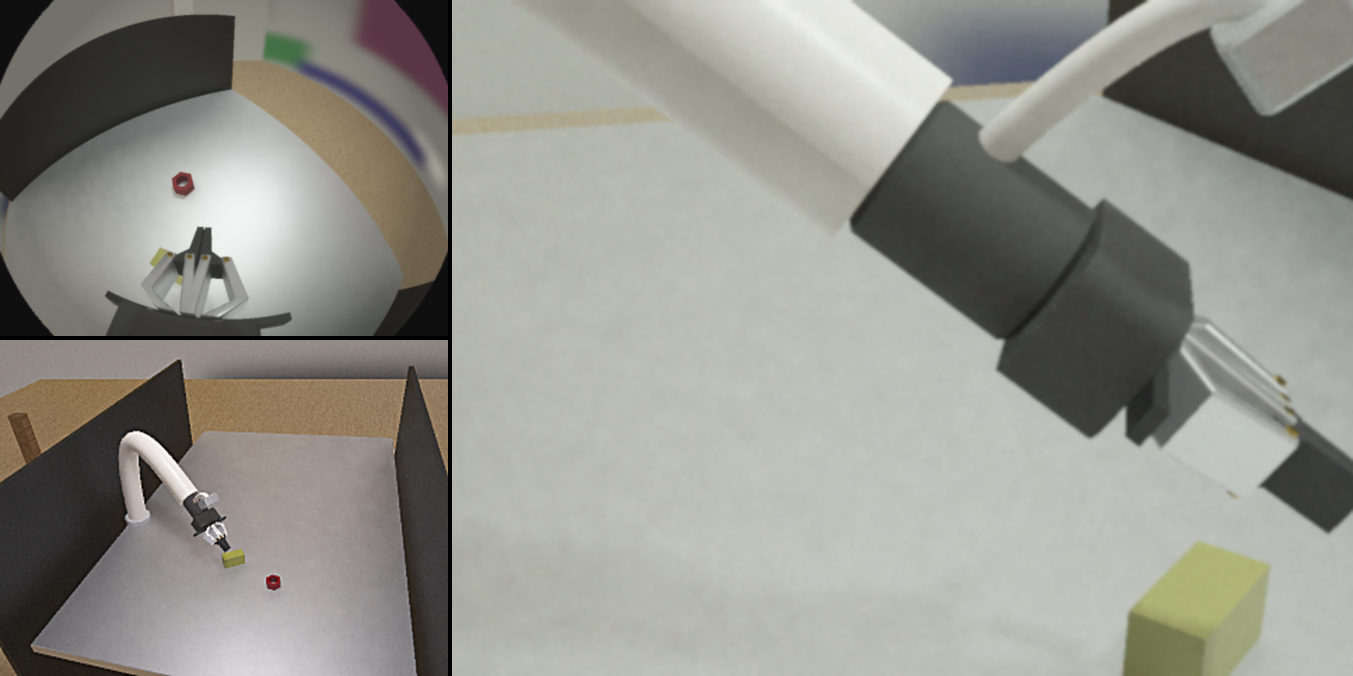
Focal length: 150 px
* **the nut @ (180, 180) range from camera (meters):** 0.28
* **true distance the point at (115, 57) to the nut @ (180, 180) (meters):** 0.43
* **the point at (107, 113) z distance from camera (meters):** 0.38
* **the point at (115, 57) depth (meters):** 0.27
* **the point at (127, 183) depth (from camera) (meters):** 0.28
